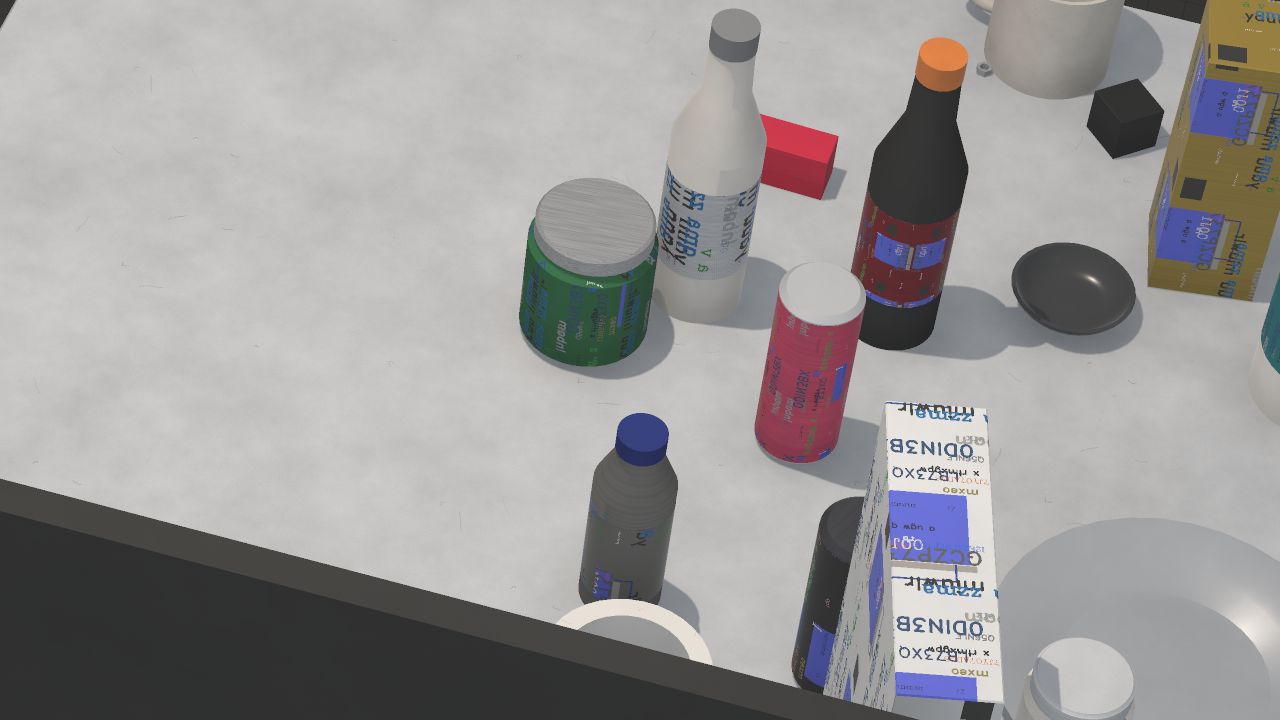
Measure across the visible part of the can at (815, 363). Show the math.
Real span ≈ 5.2 cm
Edges: (767, 354), (851, 371)
Apparent span = √((851 - 767)² + (371 - 354)²) = 86 px
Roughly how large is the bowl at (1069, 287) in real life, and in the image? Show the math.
Real span ≈ 8.2 cm
Edges: (1011, 276), (1134, 301)
Apparent span = √((1134 - 1011)² + (301 - 276)²) = 126 px
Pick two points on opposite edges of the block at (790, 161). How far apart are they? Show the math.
Real span ≈ 4.4 cm
Edges: (783, 189), (801, 125)
Apparent span = √((801 - 783)² + (189 - 125)²) = 66 px
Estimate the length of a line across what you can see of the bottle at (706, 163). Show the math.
Real span ≈ 5.9 cm
Edges: (667, 158), (761, 172)
Apparent span = √((761 - 667)² + (172 - 158)²) = 95 px
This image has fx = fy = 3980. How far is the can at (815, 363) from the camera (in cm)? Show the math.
Depth = focal length · real span / apparent span = 3980 · 5.2 / 86 = 240.7 cm
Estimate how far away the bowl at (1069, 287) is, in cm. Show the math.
Depth = focal length · real span / apparent span = 3980 · 8.2 / 126 = 259.0 cm
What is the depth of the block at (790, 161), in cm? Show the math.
Depth = focal length · real span / apparent span = 3980 · 4.4 / 66 = 265.3 cm
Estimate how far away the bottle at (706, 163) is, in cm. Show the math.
Depth = focal length · real span / apparent span = 3980 · 5.9 / 95 = 247.2 cm
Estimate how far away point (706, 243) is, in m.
2.502
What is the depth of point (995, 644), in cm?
200.1
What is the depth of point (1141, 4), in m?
3.955
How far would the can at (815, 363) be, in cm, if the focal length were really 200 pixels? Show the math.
Depth = focal length · real span / apparent span = 200 · 5.2 / 86 = 12.1 cm
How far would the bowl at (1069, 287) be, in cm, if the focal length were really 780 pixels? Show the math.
Depth = focal length · real span / apparent span = 780 · 8.2 / 126 = 50.8 cm
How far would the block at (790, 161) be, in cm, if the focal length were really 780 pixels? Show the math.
Depth = focal length · real span / apparent span = 780 · 4.4 / 66 = 52.0 cm
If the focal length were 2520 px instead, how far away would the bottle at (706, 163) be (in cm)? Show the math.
Depth = focal length · real span / apparent span = 2520 · 5.9 / 95 = 156.5 cm
